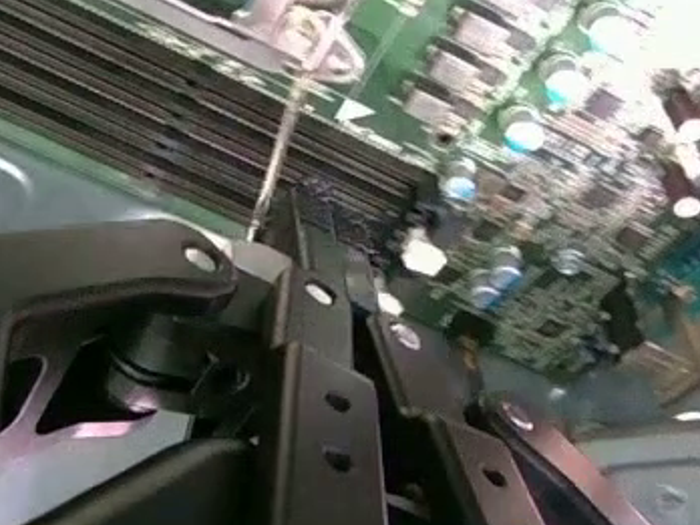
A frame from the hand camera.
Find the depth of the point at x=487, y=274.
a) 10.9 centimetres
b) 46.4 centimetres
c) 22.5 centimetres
c
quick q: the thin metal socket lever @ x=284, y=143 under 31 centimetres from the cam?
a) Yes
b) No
a
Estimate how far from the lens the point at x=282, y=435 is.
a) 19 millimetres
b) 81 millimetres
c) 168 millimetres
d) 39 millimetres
b
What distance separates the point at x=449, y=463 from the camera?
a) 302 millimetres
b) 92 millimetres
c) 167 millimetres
b
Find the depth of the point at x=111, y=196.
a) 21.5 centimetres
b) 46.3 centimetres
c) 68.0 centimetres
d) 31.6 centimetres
a
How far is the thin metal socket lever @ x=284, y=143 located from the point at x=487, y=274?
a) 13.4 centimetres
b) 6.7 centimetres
b
